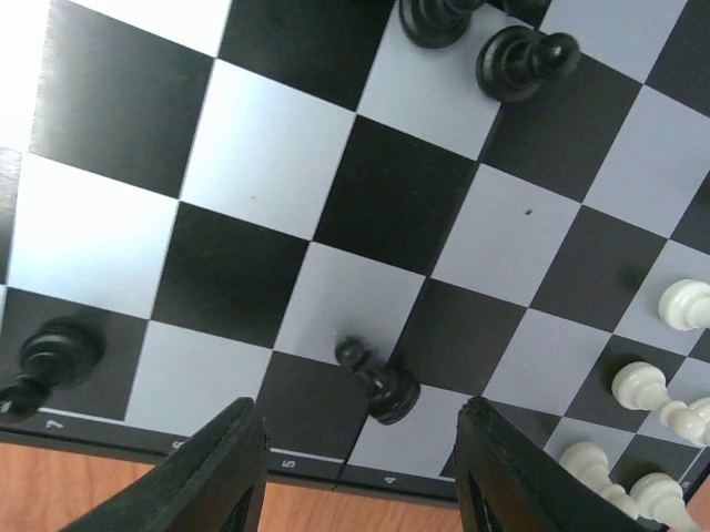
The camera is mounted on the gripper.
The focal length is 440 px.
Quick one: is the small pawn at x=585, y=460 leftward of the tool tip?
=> no
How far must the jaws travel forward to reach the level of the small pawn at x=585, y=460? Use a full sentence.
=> Only counting the approach direction, the small pawn at x=585, y=460 is forward of the fingertip plane by 2.9 centimetres.
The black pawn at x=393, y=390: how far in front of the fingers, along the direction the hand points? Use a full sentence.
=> Only counting the approach direction, the black pawn at x=393, y=390 is forward of the fingertip plane by 1.5 centimetres.
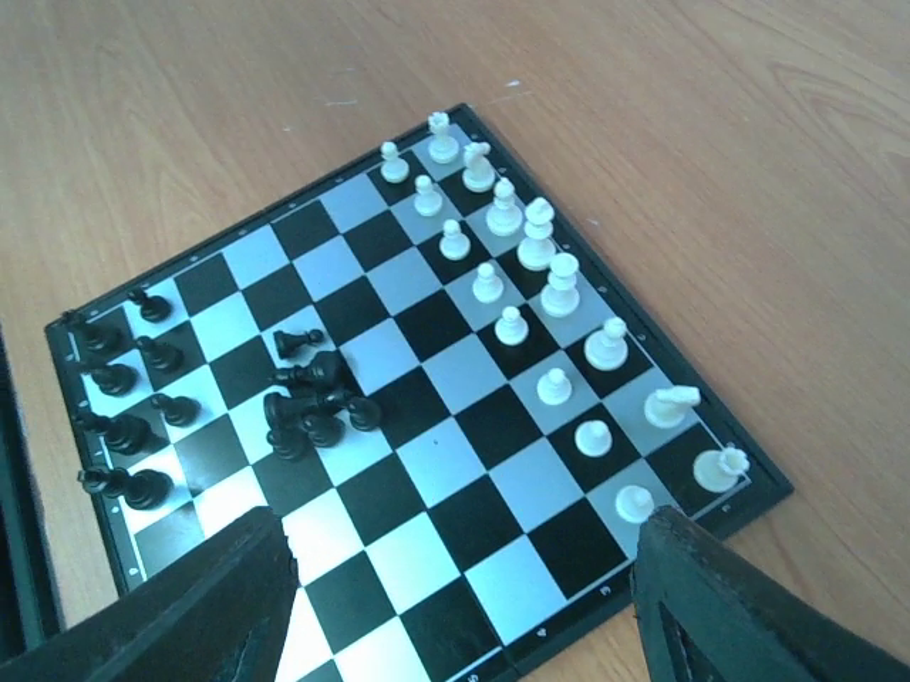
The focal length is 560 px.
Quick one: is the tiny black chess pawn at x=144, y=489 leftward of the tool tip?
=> yes
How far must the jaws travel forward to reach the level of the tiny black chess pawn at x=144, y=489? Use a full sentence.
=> Only counting the approach direction, the tiny black chess pawn at x=144, y=489 is forward of the fingertip plane by 12.9 centimetres.
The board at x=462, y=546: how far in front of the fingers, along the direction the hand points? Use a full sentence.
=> Only counting the approach direction, the board is forward of the fingertip plane by 10.9 centimetres.
